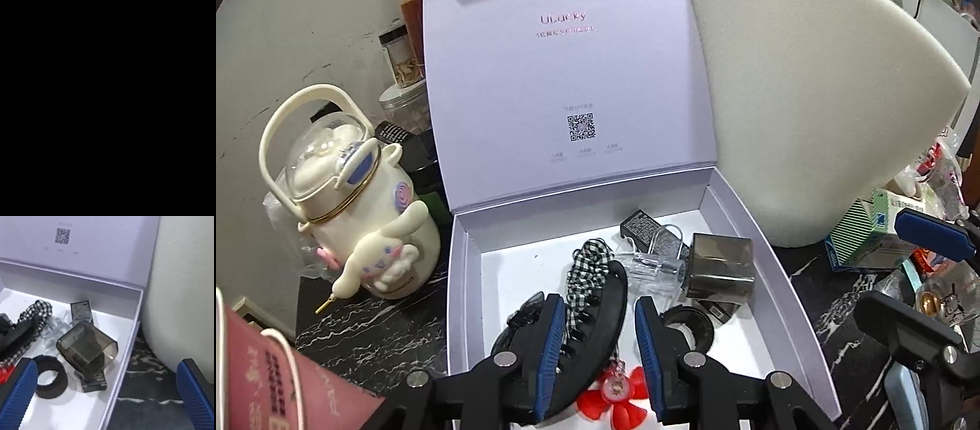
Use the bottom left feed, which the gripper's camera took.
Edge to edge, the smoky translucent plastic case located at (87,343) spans 5 cm.
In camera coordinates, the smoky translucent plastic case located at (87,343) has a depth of 22 cm.
